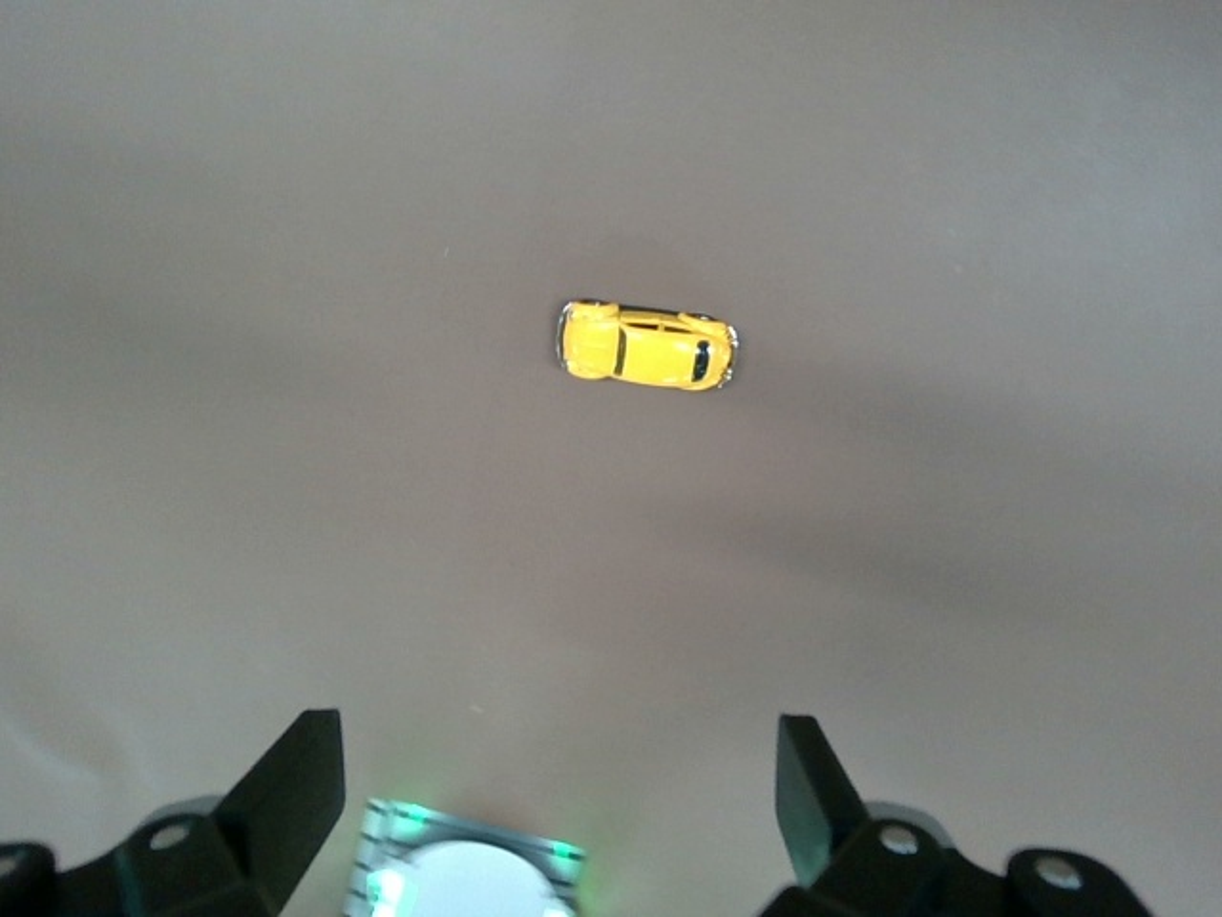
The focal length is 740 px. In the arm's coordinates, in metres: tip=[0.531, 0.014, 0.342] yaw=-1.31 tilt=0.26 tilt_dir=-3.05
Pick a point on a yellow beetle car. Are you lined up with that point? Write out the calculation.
Yellow beetle car: pixel (638, 344)
Spot straight below the gripper: (615, 371)
Error right in the image ≈ 0.014 m
Error up in the image ≈ 0.017 m
Image right, in the arm's axes = (cos(yaw), sin(yaw)) = (cos(-1.31), sin(-1.31)) = (0.258, -0.966)
Image up, in the arm's axes = (-sin(yaw), cos(yaw)) = (0.966, 0.258)
Move = error right * image right + error up * image up = 0.014 * (0.258, -0.966) + 0.017 * (0.966, 0.258) = (0.020, -0.009) m
Target = tip + move = (0.531, 0.014) + (0.020, -0.009) = (0.551, 0.005) m
Distance to move = sqrt(0.020^2 + (-0.009)^2) = 0.022 m
Lined up (within 0.02 m)? 0.022 >= 0.02, so no
